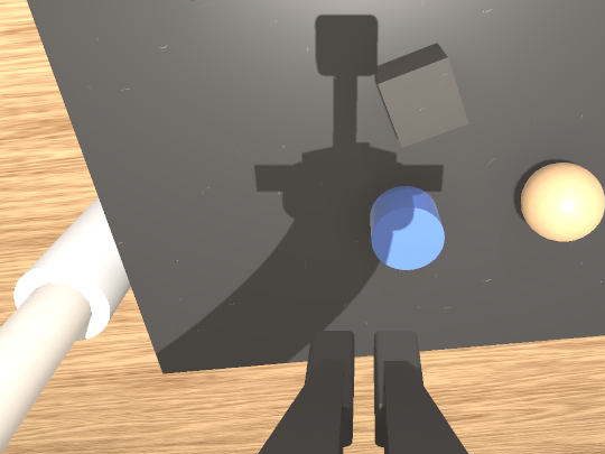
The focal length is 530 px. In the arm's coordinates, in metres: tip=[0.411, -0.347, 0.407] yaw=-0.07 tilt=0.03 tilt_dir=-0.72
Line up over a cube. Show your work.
Cube: pixel (421, 94)
Where the gripper would land: (356, 46)
Error right in the image ~ 0.048 m
Error up in the image ~ -0.025 m
Image right, in the arm's axes = (cos(yaw), sin(yaw)) = (cos(-0.07), sin(-0.07)) = (0.998, -0.070)
Image up, in the arm's axes = (-sin(yaw), cos(yaw)) = (0.070, 0.998)
Move = error right * image right + error up * image up = 0.048 * (0.998, -0.070) + (-0.025) * (0.070, 0.998) = (0.046, -0.028) m
Goal = tip + move = (0.411, -0.347) + (0.046, -0.028) = (0.457, -0.375) m
Length of the move = sqrt(0.046**2 + (-0.028)**2) = 0.054 m
Lined up before moving (within 0.02 m)? 0.054 >= 0.02, so no
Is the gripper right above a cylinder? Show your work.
Cylinder: pixel (406, 228)
Where the gripper would land: (356, 46)
Error right in the image ~ 0.042 m
Error up in the image ~ -0.144 m
Image right, in the arm's axes = (cos(yaw), sin(yaw)) = (cos(-0.07), sin(-0.07)) = (0.998, -0.070)
Image up, in the arm's axes = (-sin(yaw), cos(yaw)) = (0.070, 0.998)
Move = error right * image right + error up * image up = 0.042 * (0.998, -0.070) + (-0.144) * (0.070, 0.998) = (0.032, -0.147) m
Goal = tip + move = (0.411, -0.347) + (0.032, -0.147) = (0.443, -0.494) m
Length of the move = sqrt(0.032**2 + (-0.147)**2) = 0.150 m
Lined up (within 0.02 m)? 0.150 >= 0.02, so no
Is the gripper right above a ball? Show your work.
Ball: pixel (562, 202)
Where the gripper would land: (356, 46)
Error right in the image ~ 0.163 m
Error up in the image ~ -0.110 m
Image right, in the arm's axes = (cos(yaw), sin(yaw)) = (cos(-0.07), sin(-0.07)) = (0.998, -0.070)
Image up, in the arm's axes = (-sin(yaw), cos(yaw)) = (0.070, 0.998)
Move = error right * image right + error up * image up = 0.163 * (0.998, -0.070) + (-0.110) * (0.070, 0.998) = (0.155, -0.121) m
Goal = tip + move = (0.411, -0.347) + (0.155, -0.121) = (0.566, -0.468) m
Length of the move = sqrt(0.155**2 + (-0.121)**2) = 0.197 m
Lined up (within 0.02 m)? 0.197 >= 0.02, so no
